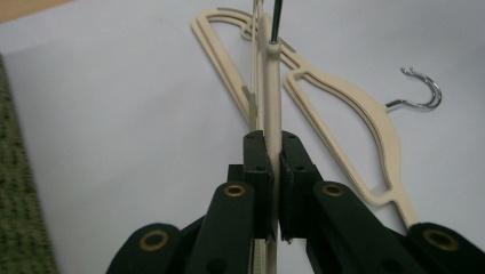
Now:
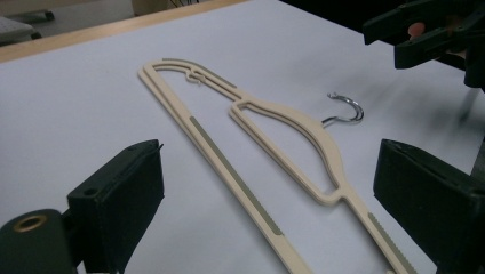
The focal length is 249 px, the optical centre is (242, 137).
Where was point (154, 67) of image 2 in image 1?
[208, 19]
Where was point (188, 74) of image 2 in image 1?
[243, 29]
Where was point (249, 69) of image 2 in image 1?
[313, 26]
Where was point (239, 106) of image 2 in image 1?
[295, 76]
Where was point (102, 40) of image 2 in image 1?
out of view
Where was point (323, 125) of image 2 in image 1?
[387, 109]
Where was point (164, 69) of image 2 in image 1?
[218, 20]
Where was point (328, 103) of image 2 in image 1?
[400, 80]
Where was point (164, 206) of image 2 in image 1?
[209, 179]
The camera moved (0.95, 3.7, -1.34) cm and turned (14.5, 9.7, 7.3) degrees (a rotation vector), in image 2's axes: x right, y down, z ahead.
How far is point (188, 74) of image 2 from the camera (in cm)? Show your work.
Match in image 1: (243, 29)
Lens distortion: small
Corrected for the turn = (243, 29) rotated by (-14.5, -9.7, -7.3) degrees = (193, 100)
Parallax in y = 100 - 74 = 26 px
Pixels from centre = 100 - 137 = -37 px
Depth = (focal length * move down - pixels from centre * move ahead) / parallax = (249 * 3.7 - (-37) * (-1.34)) / 26 = (921.3 - 49.58) / 26 = 871.72 / 26 = 33.5 cm
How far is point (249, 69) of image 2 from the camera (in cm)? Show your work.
Match in image 1: (313, 26)
Lens distortion: small
Corrected for the turn = (313, 26) rotated by (-14.5, -9.7, -7.3) degrees = (256, 93)
Parallax in y = 93 - 69 = 24 px
Pixels from centre = 93 - 137 = -44 px
Depth = (focal length * move down - pixels from centre * move ahead) / parallax = (249 * 3.7 - (-44) * (-1.34)) / 24 = (921.3 - 58.96) / 24 = 862.34 / 24 = 35.9 cm
